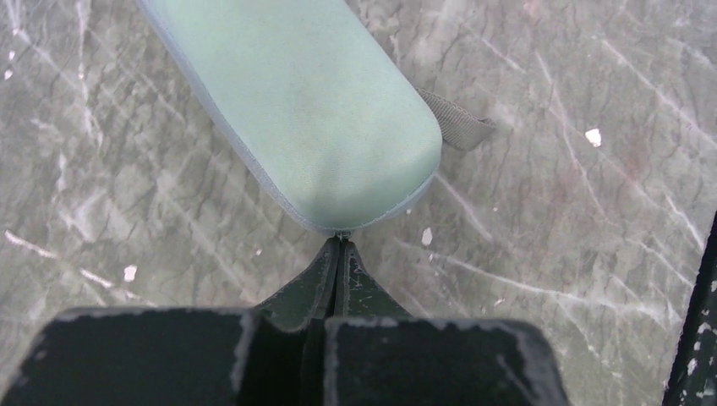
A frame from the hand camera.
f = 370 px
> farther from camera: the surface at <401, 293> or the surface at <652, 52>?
surface at <652, 52>
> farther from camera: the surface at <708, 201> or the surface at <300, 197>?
surface at <708, 201>
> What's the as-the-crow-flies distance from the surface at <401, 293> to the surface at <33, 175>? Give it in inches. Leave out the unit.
7.4
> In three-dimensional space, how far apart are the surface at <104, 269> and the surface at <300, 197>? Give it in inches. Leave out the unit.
4.4
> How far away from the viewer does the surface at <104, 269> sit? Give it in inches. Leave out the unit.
6.7
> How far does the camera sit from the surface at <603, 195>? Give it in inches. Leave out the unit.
7.4
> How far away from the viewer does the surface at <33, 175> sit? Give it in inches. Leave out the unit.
6.9
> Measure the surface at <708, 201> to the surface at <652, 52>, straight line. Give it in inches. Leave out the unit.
3.4
